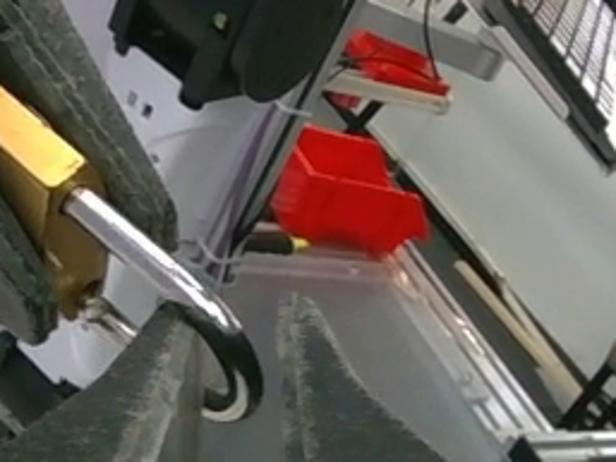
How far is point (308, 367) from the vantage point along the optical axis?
11.1 cm

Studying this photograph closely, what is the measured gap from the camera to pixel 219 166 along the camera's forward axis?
94.1cm

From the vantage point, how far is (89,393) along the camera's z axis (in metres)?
0.103

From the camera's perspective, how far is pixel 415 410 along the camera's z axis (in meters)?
0.950

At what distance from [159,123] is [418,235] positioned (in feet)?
2.282

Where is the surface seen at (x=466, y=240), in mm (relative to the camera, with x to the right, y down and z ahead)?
(470, 26, 3124)

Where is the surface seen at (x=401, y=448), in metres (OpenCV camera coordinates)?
(0.008, 0.019, 0.091)

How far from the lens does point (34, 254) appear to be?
14.3 cm

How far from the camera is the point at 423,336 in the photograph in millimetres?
1060

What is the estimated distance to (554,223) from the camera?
2867 mm

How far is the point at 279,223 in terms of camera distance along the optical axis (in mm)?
1085

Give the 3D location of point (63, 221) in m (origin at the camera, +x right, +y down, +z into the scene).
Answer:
(-0.033, -0.001, 0.140)

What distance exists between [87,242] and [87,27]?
723 mm

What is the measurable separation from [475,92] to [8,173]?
3.091 m

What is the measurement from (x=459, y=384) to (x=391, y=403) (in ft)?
0.350

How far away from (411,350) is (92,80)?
2.957 ft

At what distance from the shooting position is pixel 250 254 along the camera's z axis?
1.040 meters
